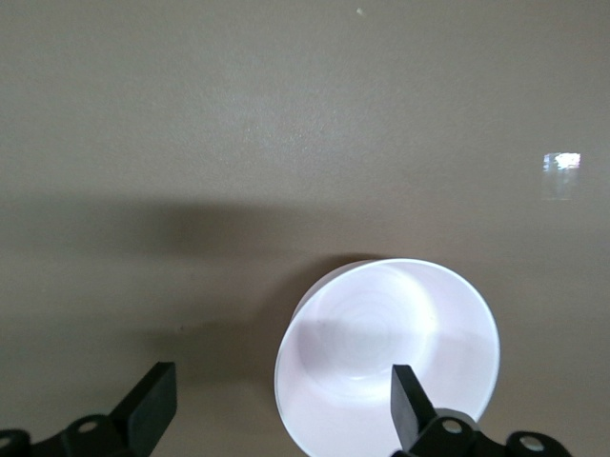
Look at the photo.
If I'm looking through this camera, how far away is pixel (47, 235)?
=> 19.4 cm
Please report the distance between the lens and pixel (465, 302).
=> 19.9 cm
Find the distance between pixel (14, 142) and the camera.
=> 18.4 cm
Can you tell how far pixel (398, 71) is from the camera?
=> 20.8 cm
